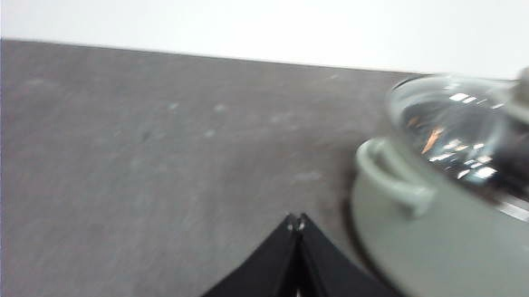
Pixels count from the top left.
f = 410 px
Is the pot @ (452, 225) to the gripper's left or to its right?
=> right
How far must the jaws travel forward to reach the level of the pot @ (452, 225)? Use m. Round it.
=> 0.14 m
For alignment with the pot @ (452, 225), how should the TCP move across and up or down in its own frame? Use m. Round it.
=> right by 0.11 m; down by 0.08 m
